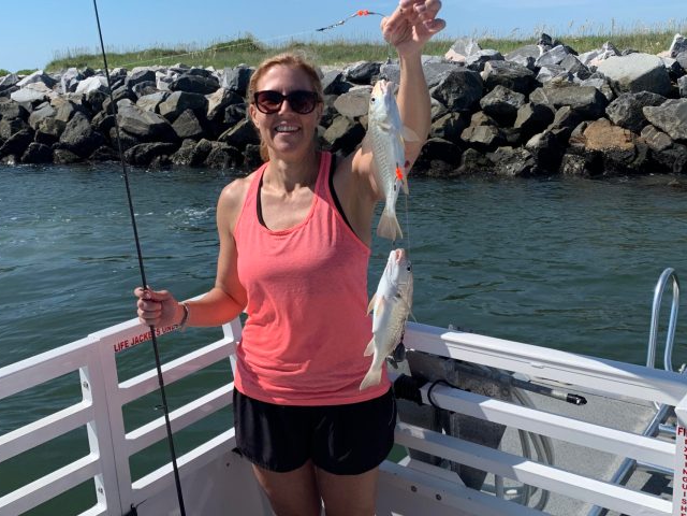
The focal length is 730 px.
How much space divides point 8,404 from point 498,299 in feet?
21.3

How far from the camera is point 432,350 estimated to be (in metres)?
2.95

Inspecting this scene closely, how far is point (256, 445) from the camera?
106 inches

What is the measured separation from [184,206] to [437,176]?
6776mm

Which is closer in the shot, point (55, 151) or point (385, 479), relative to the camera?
point (385, 479)

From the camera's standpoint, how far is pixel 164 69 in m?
29.4

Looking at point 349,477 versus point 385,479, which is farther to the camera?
point 385,479

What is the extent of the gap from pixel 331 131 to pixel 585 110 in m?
6.78

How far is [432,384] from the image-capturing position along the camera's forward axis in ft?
9.84

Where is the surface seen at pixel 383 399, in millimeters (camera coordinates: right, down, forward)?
(149, 523, 2693)

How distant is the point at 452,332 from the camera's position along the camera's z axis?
291cm

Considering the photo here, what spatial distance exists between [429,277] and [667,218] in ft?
18.3

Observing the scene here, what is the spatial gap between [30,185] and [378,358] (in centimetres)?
2023

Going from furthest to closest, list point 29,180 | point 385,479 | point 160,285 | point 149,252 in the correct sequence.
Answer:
point 29,180 > point 149,252 > point 160,285 > point 385,479

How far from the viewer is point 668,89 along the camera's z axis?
19.6 metres

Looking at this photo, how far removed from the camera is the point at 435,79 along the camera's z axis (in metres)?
21.5

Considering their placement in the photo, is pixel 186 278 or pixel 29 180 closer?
pixel 186 278

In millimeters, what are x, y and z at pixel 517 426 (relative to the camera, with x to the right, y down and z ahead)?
(644, 621, 2690)

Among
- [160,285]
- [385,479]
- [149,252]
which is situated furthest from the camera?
[149,252]

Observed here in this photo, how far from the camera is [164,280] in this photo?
37.9 ft

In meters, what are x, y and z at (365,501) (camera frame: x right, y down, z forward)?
(0.08, 0.90, 2.68)

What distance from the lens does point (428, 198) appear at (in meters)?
17.0

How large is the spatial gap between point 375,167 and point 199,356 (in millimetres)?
1384
